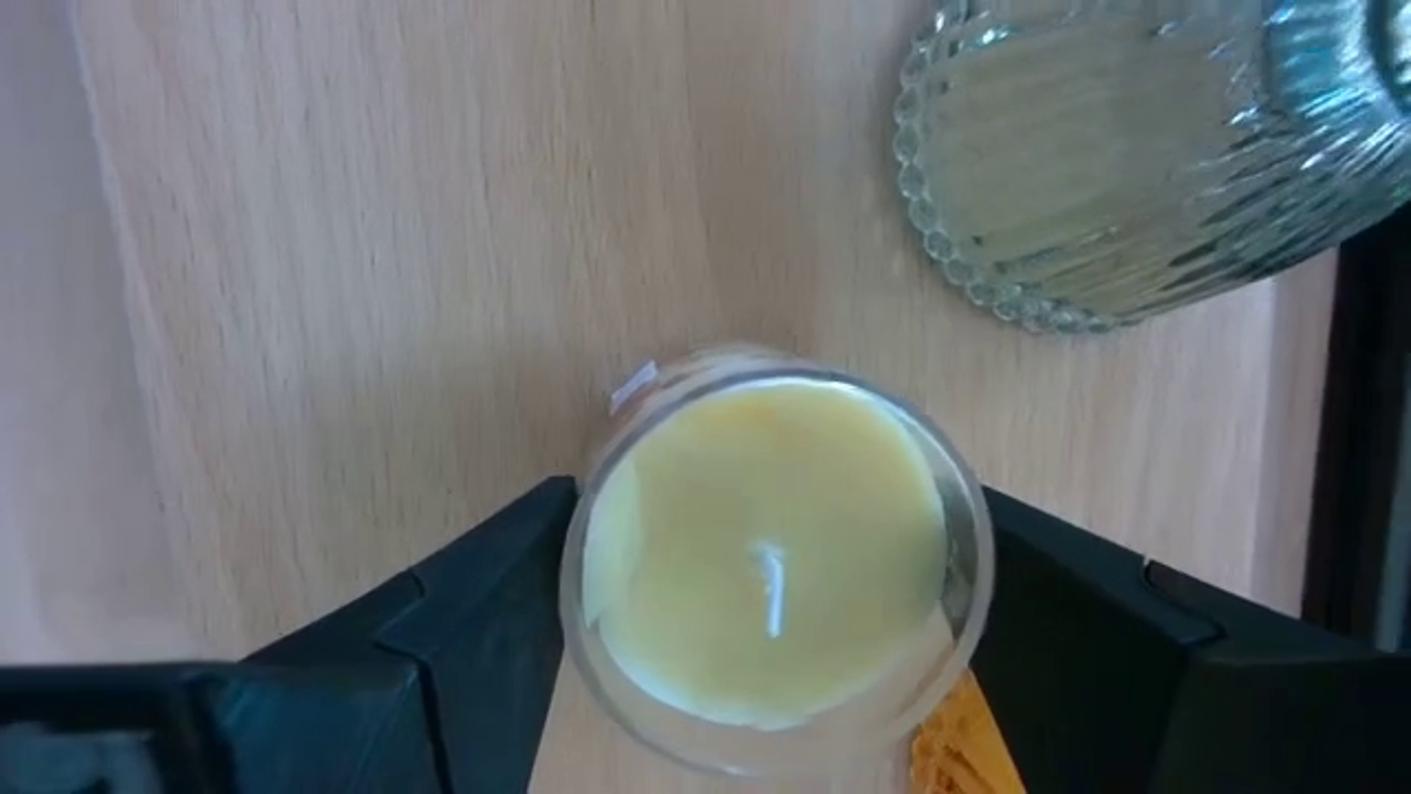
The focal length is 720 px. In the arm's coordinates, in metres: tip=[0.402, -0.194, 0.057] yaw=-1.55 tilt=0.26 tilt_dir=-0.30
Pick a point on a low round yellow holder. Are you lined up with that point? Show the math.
Low round yellow holder: at (770, 561)
Spot straight below the gripper: (771, 512)
Gap right in the image ≈ -0.003 m
Gap up in the image ≈ -0.001 m
Image right, in the arm's axes = (cos(yaw), sin(yaw)) = (cos(-1.55), sin(-1.55)) = (0.021, -1.000)
Image up, in the arm's axes = (-sin(yaw), cos(yaw)) = (1.000, 0.021)
Move = gap right × image right + gap up × image up = -0.003 × (0.021, -1.000) + (-0.001) × (1.000, 0.021) = (-0.001, 0.003) m
Target = tip + move = (0.402, -0.194) + (-0.001, 0.003) = (0.401, -0.191) m
Distance to move = √((-0.001)² + 0.003²) = 0.003 m
Lined up (within 0.02 m)? 0.003 < 0.02, so yes
